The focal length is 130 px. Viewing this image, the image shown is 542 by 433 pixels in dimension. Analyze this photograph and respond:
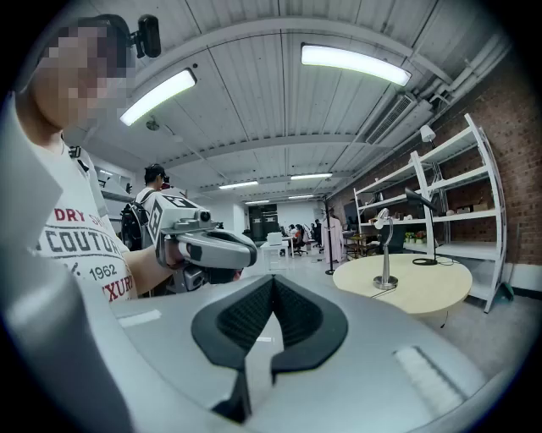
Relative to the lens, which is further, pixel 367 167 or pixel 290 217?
pixel 290 217

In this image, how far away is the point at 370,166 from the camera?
2902mm

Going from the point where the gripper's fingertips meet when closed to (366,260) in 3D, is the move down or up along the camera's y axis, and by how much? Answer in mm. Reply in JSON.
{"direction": "down", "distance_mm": 387}

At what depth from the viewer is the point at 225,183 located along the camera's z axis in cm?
440.9

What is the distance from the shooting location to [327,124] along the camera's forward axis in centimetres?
192.7

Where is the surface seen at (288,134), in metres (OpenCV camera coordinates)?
(0.284, -1.539, 2.199)

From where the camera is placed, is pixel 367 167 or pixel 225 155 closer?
pixel 225 155

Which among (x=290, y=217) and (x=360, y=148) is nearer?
(x=360, y=148)

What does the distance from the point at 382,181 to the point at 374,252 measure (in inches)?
63.80

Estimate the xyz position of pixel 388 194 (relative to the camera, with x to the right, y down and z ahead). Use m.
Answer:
(2.731, -0.484, 2.419)

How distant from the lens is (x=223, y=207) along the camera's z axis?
17.178 feet

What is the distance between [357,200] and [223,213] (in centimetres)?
492.3

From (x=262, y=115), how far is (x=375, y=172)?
3.16 m

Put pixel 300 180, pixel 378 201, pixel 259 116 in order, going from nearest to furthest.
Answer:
1. pixel 259 116
2. pixel 378 201
3. pixel 300 180

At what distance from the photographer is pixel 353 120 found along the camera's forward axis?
5.716 ft

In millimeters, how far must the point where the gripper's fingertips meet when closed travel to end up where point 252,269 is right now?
3591

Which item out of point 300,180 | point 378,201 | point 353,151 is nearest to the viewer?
point 378,201

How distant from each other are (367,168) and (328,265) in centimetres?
295.3

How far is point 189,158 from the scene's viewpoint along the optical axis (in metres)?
2.44

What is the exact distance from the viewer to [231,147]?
2.34 meters

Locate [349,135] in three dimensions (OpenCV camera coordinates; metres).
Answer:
(1.536, -1.598, 2.126)

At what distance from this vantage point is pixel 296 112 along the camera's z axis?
5.485ft

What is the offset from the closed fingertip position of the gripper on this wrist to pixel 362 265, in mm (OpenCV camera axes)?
(780, 391, 837)

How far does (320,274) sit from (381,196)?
6.894ft

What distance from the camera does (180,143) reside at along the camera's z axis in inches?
79.07

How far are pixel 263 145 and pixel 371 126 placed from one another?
2.16 m

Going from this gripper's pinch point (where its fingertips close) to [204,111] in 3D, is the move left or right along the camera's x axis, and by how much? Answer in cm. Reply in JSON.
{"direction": "left", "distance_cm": 100.3}
